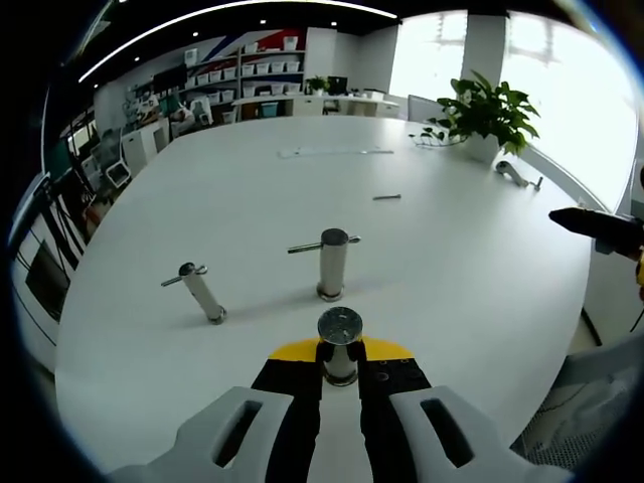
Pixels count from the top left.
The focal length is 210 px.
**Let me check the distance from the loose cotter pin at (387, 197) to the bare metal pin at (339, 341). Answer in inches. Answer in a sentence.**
The real-world distance between the loose cotter pin at (387, 197) and the bare metal pin at (339, 341) is approximately 11 inches.

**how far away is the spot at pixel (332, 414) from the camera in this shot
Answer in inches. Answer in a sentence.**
The image puts the spot at pixel (332, 414) at a depth of 4 inches.

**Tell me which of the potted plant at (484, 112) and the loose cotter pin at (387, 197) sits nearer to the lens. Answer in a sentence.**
Out of the potted plant at (484, 112) and the loose cotter pin at (387, 197), closest to the camera is the loose cotter pin.

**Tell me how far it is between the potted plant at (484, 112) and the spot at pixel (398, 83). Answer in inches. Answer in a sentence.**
The direct distance between the potted plant at (484, 112) and the spot at pixel (398, 83) works out to 141 inches.

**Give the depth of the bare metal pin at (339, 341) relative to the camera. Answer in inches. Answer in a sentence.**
Looking through the camera, the bare metal pin at (339, 341) is about 3 inches away.

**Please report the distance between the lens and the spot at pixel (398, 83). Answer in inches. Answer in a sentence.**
The spot at pixel (398, 83) lies at roughly 116 inches from the camera.

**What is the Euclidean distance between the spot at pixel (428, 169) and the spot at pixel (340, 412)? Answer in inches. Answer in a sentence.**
In the real scene, the spot at pixel (428, 169) and the spot at pixel (340, 412) are separated by 20 inches, point to point.

